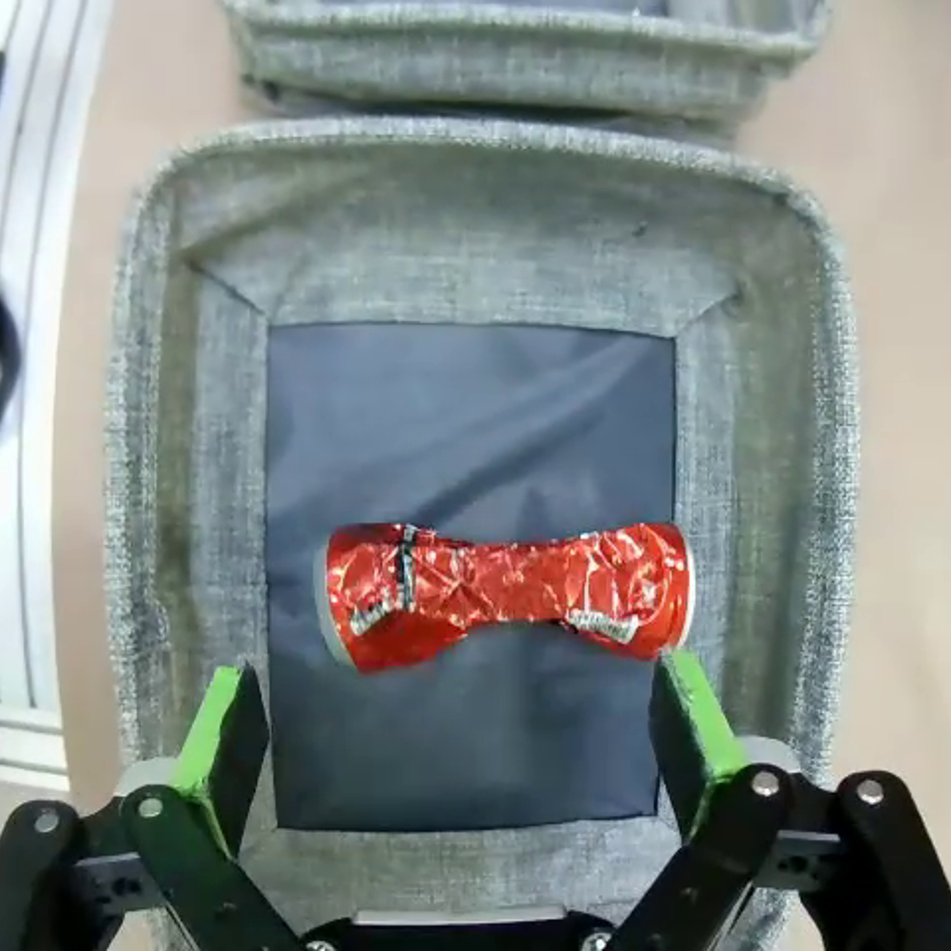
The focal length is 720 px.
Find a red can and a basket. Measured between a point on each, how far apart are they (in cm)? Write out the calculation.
Red can: at (506, 589), depth ≈ 23.2 cm
Basket: at (486, 197), depth ≈ 23.9 cm
Offset across the image ≈ 13.6 cm
Depth offset = 23.9 - 23.2 = 0.7 cm
Total distance = √(offset across the image² + depth offset²) = √(13.6² + 0.7²) = 13.6 cm
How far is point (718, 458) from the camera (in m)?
0.274
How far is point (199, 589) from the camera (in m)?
0.260
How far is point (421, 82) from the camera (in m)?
0.223
